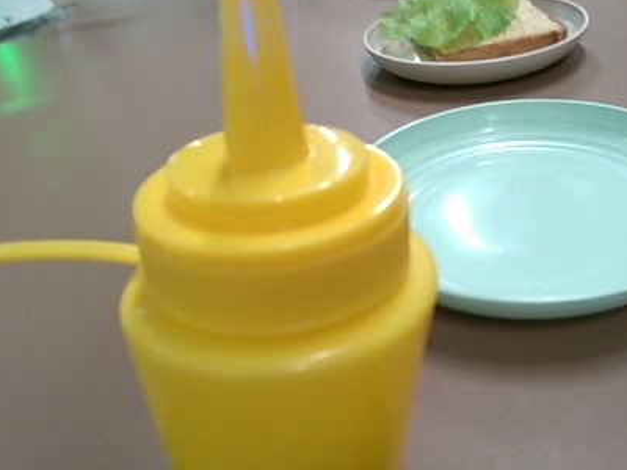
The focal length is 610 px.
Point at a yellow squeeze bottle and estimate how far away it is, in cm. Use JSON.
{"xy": [281, 295], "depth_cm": 7.4}
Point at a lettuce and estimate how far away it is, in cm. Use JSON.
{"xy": [447, 18], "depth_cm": 52.4}
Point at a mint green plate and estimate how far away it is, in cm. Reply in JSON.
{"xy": [558, 209], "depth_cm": 32.6}
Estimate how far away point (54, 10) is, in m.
0.958
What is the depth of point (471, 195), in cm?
34.9
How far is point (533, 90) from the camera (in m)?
0.475
